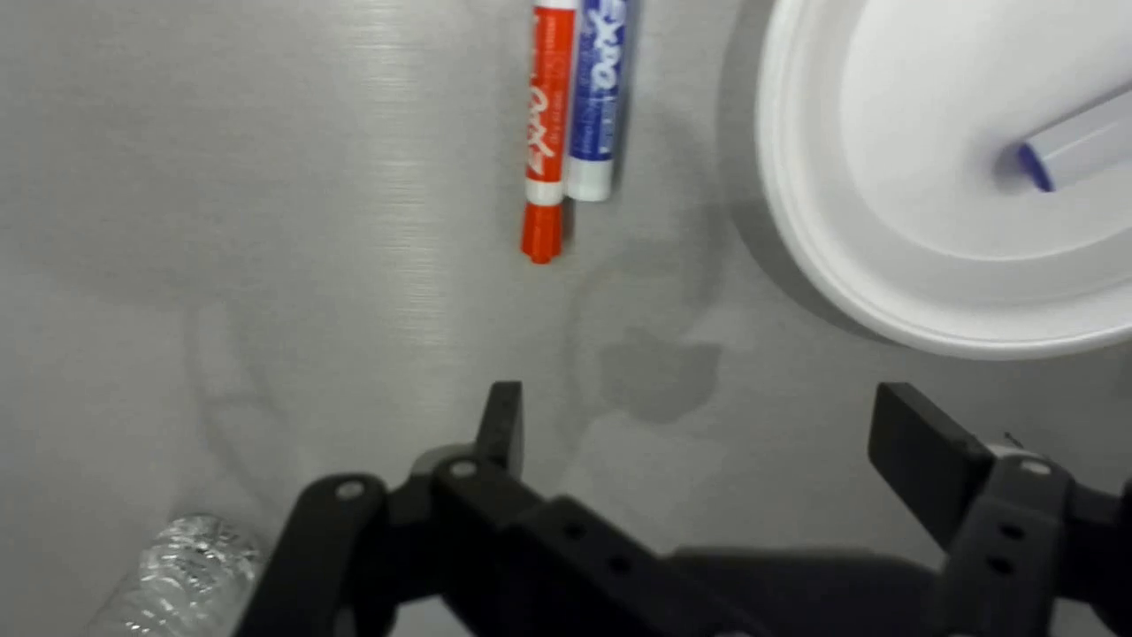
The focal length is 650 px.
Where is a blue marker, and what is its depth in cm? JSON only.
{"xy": [603, 51], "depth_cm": 23.6}
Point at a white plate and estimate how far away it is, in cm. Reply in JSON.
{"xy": [976, 264], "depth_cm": 27.2}
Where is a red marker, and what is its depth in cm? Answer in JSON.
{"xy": [548, 107], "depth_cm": 24.7}
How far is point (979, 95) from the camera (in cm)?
24.3
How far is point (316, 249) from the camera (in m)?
0.31
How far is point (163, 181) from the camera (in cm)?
29.7
